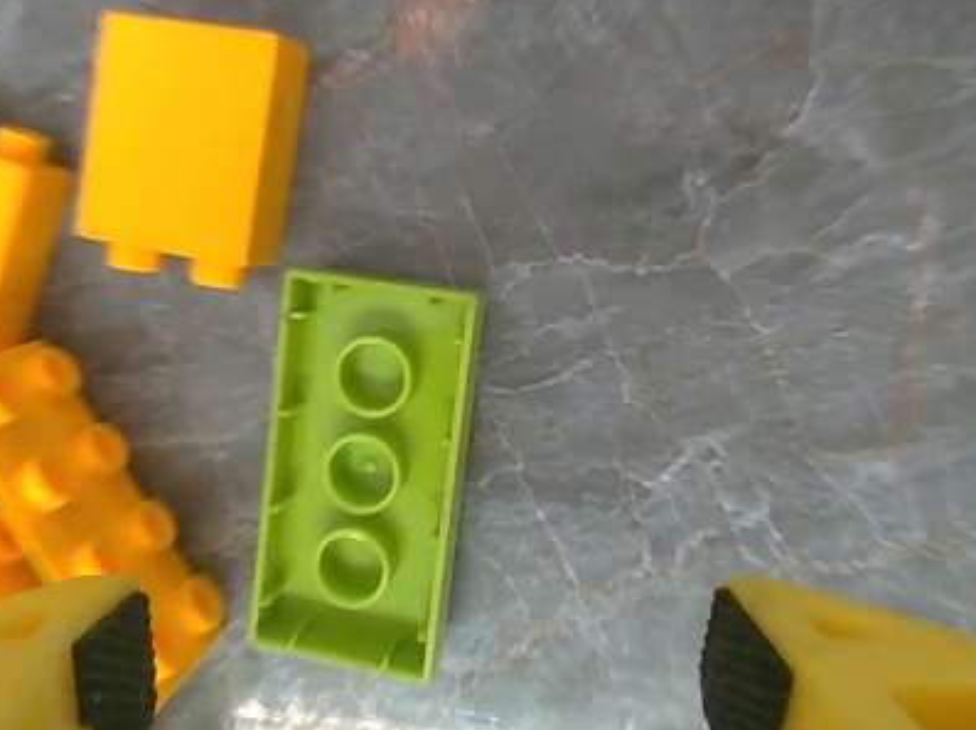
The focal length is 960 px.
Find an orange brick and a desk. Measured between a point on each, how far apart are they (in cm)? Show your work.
Orange brick: pixel (192, 143), depth: about 15.7 cm
Desk: pixel (810, 45), depth: about 14.9 cm
Difference in the image plane: about 9.9 cm
Depth difference = 15.7 - 14.9 = 0.8 cm
Total distance = sqrt(difference in the image plane^2 + depth difference^2) = sqrt(9.9^2 + 0.8^2) = 9.9 cm
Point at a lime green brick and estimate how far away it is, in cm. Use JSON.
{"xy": [365, 473], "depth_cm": 16.2}
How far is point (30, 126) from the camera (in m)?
0.18
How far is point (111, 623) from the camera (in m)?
0.08
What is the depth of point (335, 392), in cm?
16.3
